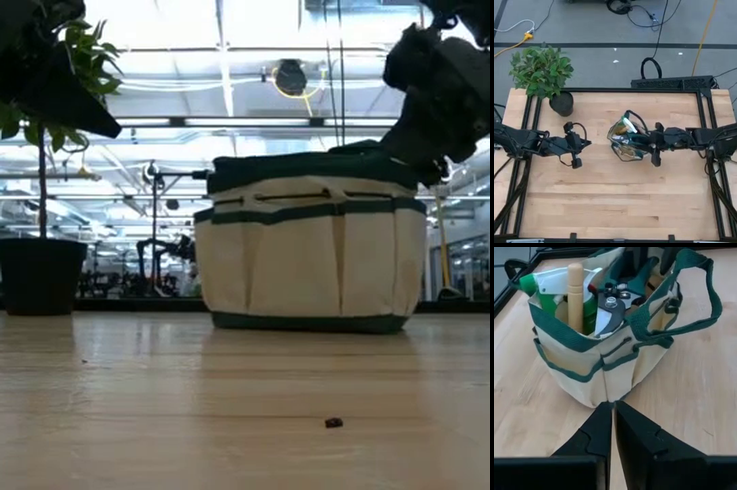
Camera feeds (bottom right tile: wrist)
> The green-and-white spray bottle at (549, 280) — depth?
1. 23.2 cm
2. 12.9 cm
1
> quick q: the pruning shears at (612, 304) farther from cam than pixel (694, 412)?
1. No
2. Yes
1
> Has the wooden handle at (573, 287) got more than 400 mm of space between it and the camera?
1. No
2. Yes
1
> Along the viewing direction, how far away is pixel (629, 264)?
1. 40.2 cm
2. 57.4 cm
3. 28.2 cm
3
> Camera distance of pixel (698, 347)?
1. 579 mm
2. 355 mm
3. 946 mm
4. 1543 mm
2
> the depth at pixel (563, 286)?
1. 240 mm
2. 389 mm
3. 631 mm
1
